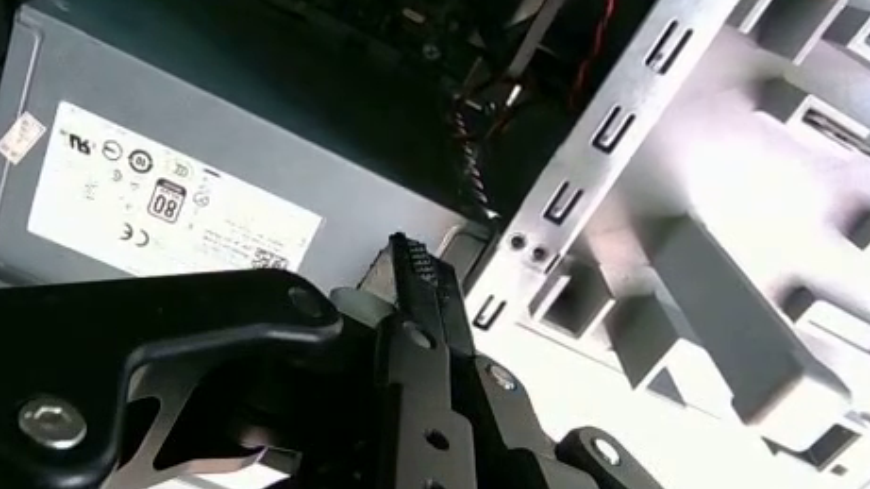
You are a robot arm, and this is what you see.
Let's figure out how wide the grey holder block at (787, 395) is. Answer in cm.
Probably around 3.0 cm.

